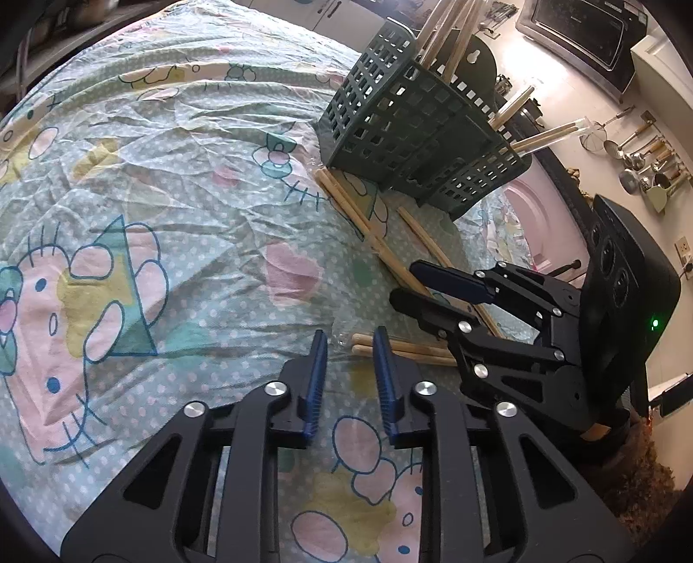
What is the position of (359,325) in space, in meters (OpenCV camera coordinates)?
(0.008, 0.027, 0.145)

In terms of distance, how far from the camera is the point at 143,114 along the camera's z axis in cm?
11.7

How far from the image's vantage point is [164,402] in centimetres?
7.7

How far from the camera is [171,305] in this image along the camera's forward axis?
9.5cm

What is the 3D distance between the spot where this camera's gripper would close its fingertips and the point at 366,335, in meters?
0.012

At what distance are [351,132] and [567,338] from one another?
189mm

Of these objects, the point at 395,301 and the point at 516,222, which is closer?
the point at 395,301

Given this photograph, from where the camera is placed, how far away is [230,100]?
0.551 ft

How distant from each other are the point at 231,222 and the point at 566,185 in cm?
67.5

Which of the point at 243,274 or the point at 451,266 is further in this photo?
the point at 451,266

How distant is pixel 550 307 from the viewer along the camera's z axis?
5.18 inches

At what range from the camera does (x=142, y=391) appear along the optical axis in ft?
0.242

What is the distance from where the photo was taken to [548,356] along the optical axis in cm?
10.2

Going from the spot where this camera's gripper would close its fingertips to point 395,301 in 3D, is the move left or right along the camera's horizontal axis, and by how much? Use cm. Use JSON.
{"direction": "right", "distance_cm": 3.0}

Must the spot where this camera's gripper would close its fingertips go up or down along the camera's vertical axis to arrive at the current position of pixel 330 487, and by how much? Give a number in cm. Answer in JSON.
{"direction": "down", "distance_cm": 6.3}

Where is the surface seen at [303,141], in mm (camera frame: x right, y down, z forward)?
(-33, -107, 192)

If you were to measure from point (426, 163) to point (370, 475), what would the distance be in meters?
0.225

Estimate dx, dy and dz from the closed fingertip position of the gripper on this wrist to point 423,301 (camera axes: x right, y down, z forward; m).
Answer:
(0.044, -0.021, 0.017)

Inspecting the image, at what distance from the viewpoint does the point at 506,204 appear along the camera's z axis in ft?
1.511

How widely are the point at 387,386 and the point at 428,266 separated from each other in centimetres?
10.7

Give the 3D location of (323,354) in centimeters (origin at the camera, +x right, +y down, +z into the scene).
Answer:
(-0.9, 3.1, 10.3)

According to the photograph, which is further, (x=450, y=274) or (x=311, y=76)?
(x=311, y=76)

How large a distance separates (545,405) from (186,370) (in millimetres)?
152

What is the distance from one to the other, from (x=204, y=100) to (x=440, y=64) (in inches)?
7.84

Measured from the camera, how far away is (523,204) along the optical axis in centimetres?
55.5

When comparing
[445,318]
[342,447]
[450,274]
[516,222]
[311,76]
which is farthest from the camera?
[516,222]

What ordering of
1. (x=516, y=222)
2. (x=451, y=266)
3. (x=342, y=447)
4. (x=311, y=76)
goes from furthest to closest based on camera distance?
(x=516, y=222) > (x=311, y=76) > (x=451, y=266) > (x=342, y=447)
